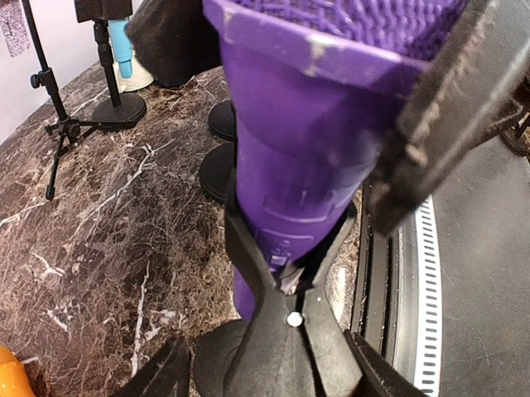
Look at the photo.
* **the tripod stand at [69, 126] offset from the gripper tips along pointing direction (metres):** 0.32
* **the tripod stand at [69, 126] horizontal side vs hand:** left
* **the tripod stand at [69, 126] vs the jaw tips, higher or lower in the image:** higher
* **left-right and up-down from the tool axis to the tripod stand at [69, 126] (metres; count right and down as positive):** [-0.31, -0.04]
